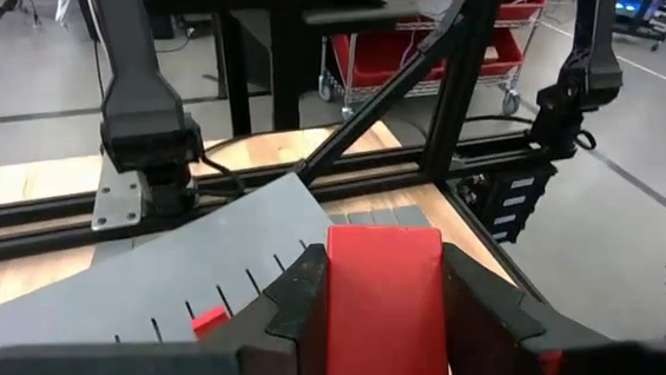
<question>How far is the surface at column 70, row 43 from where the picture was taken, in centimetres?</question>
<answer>303.9 centimetres</answer>
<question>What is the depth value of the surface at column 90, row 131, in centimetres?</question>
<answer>215.1 centimetres</answer>
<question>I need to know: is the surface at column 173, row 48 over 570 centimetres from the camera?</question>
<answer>no</answer>
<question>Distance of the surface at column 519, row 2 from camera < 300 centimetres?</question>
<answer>yes</answer>
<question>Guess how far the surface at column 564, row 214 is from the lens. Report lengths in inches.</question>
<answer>70.7 inches</answer>
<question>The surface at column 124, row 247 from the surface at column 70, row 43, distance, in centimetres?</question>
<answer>338.7 centimetres</answer>
